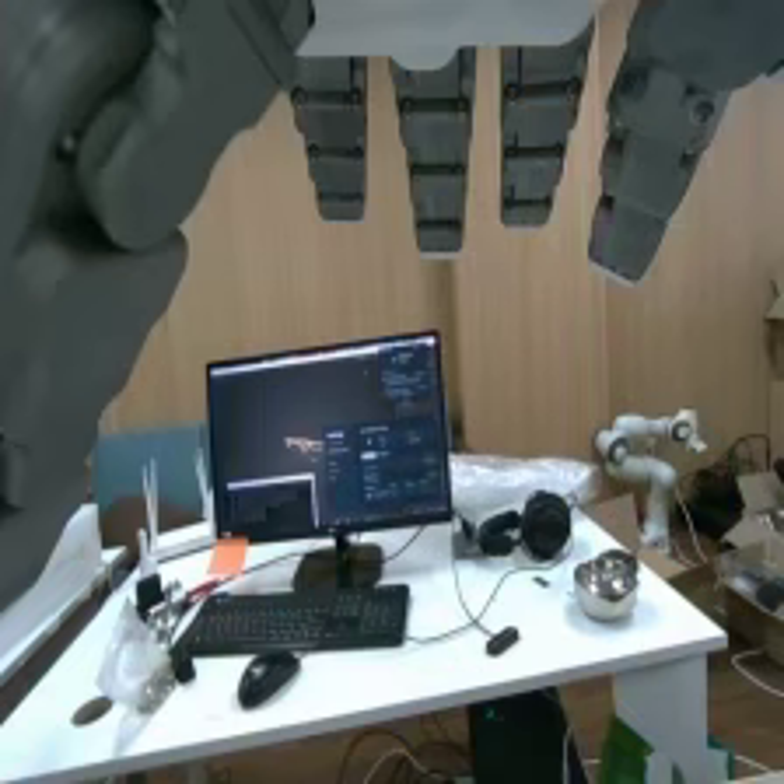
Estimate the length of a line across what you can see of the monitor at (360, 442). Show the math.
Real span ≈ 54.9 cm
Endpoints: (210, 456), (447, 435)
Apparent span = √((447 − 210)² + (456 − 435)²) = 238 px
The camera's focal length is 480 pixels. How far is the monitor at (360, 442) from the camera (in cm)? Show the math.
Distance from the camera = focal length × real span ÷ apparent span = 480 × 54.9 ÷ 238 = 110.7 cm
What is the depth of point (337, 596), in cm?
100.3
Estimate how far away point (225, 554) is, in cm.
107.9
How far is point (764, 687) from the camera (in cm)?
177.2
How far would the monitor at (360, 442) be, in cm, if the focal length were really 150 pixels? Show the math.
Distance from the camera = focal length × real span ÷ apparent span = 150 × 54.9 ÷ 238 = 34.6 cm
